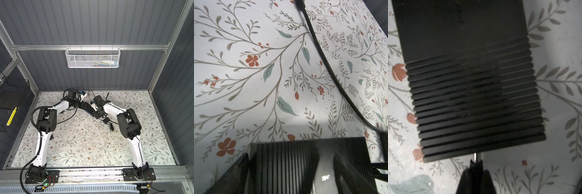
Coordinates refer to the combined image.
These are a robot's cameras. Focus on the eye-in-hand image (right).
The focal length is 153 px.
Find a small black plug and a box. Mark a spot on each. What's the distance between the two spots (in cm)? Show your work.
Small black plug: at (475, 166), depth ≈ 9.1 cm
Box: at (467, 64), depth ≈ 7.8 cm
Gap across the image ≈ 5.4 cm
Depth gap = 9.1 - 7.8 = 1.3 cm
Straight-line distance = √(gap across the image² + depth gap²) = √(5.4² + 1.3²) = 5.6 cm
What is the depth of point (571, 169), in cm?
10.6
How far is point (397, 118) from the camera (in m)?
0.109
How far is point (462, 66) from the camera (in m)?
0.078
